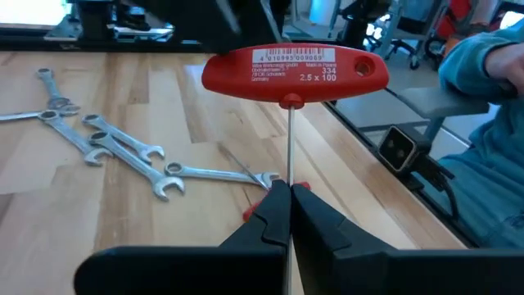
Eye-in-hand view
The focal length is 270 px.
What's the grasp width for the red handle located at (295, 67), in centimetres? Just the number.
2.6
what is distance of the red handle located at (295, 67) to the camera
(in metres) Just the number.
0.106
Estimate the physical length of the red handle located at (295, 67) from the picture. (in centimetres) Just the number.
7.7
